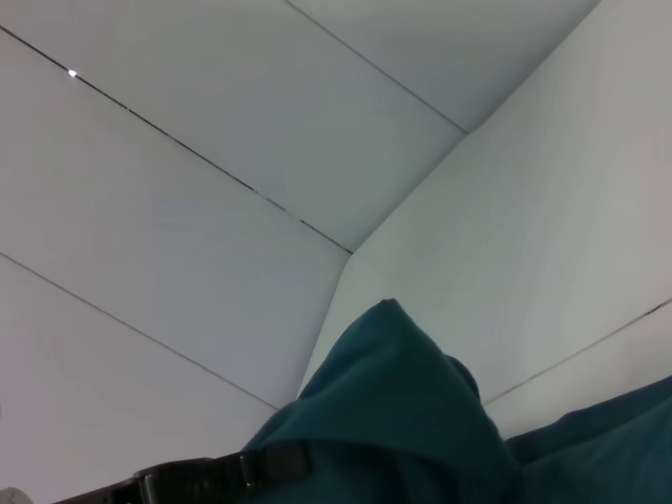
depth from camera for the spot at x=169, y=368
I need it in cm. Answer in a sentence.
It's 102.2 centimetres away.
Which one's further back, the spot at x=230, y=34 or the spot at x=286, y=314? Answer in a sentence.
I think the spot at x=286, y=314.
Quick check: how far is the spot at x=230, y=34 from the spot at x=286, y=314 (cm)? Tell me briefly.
approx 49.8 centimetres
